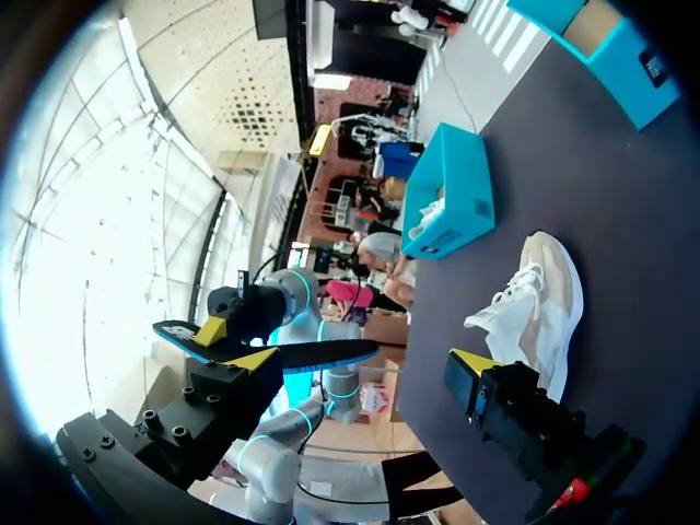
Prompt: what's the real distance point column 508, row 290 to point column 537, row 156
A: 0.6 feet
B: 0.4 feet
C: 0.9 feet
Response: C

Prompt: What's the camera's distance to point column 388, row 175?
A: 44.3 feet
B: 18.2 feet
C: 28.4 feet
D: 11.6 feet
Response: D

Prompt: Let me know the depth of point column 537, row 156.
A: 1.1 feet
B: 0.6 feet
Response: A

